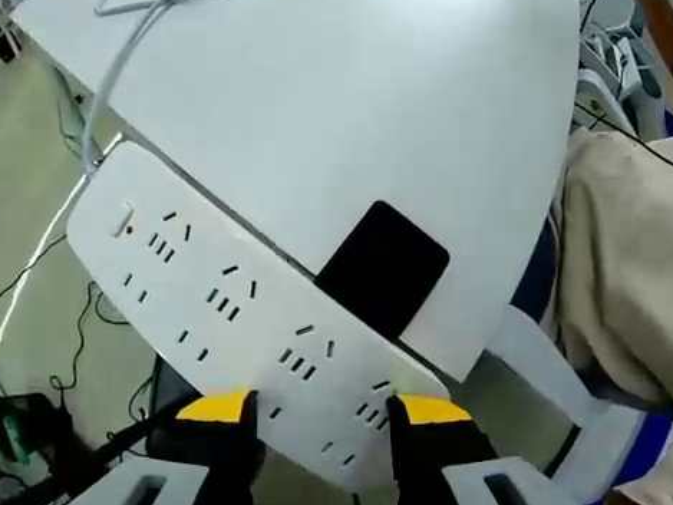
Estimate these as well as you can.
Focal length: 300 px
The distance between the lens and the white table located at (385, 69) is 0.173m.
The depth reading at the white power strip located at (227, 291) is 0.125m.
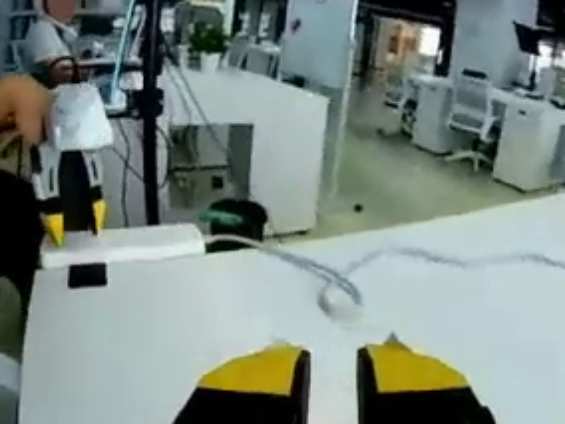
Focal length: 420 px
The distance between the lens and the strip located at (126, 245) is 0.522m.
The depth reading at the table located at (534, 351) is 0.380m.
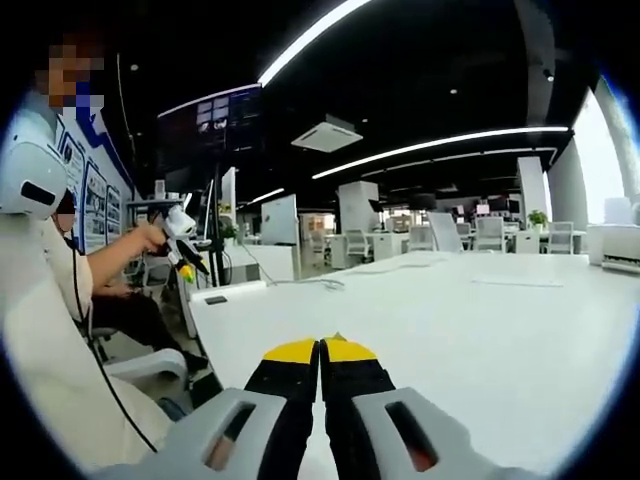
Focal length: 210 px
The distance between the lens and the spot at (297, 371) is 0.073m.
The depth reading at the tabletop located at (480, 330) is 0.219m.
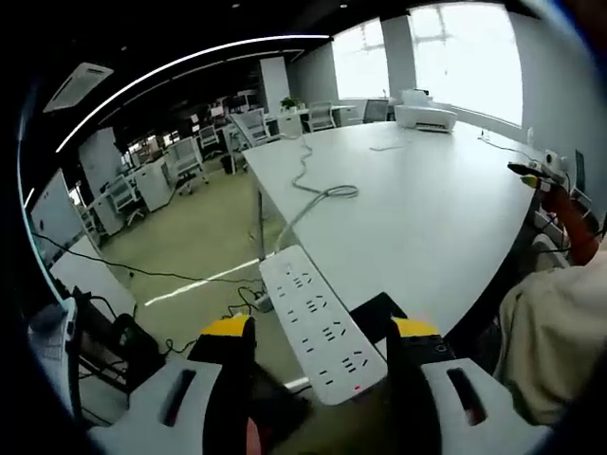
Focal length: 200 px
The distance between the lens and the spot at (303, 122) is 3.164m.
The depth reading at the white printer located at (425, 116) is 1.016m.
